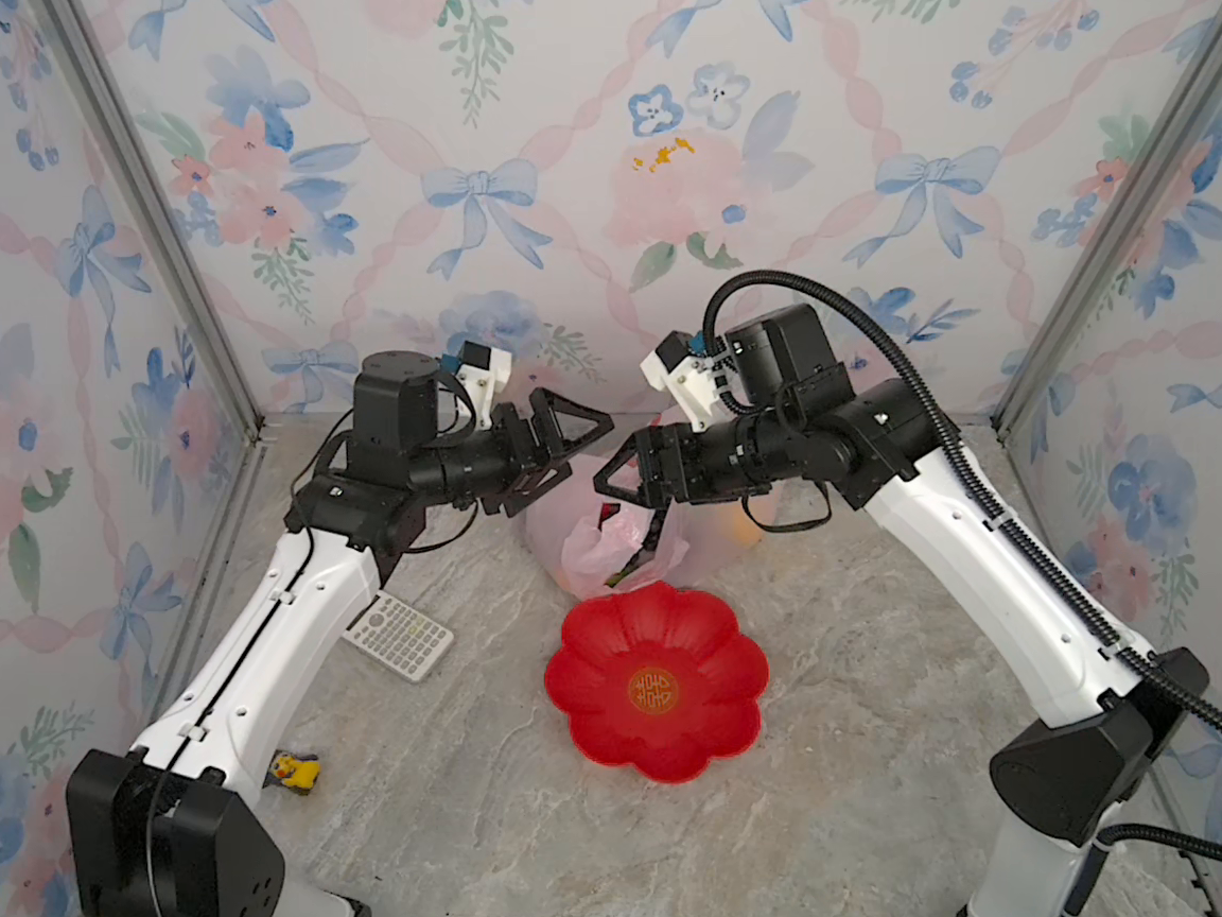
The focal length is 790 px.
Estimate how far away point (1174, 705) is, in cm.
44.1
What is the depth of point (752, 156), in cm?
96.7
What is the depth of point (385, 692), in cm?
95.4
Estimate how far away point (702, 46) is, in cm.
87.6
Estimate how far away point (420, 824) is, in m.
0.85
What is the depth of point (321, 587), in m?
0.51
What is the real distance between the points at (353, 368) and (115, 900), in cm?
89.4
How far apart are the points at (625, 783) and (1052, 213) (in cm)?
89.9
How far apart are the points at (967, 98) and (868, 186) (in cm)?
13.8
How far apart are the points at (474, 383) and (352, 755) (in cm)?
46.9
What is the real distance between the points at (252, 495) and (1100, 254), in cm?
121.0
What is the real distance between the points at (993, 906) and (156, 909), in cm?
60.7
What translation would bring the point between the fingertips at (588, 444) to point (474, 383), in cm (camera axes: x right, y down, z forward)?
-10.2, -5.2, -2.8
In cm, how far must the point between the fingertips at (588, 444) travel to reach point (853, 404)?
27.2
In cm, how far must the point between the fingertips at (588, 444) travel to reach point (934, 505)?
32.8
